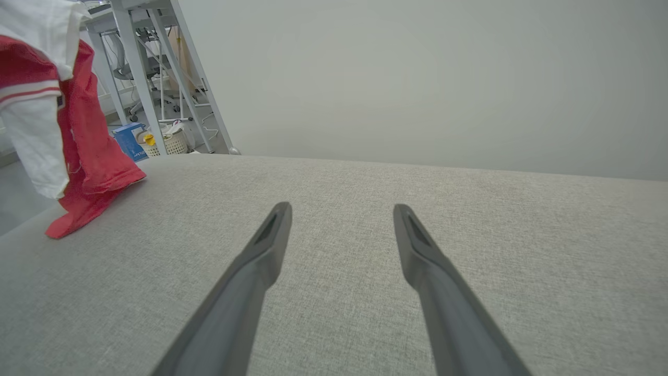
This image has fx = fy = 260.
- nearer the camera, the surface at 105,281 or the surface at 303,127: The surface at 105,281
- nearer the camera, the surface at 234,72 or the surface at 382,194: The surface at 382,194
- nearer the camera, the surface at 202,17 or the surface at 206,315: The surface at 206,315
- sensor-to-surface at 398,343 distance: 14.9 cm
- the surface at 206,315 distance from the surface at 303,127: 58.3 cm
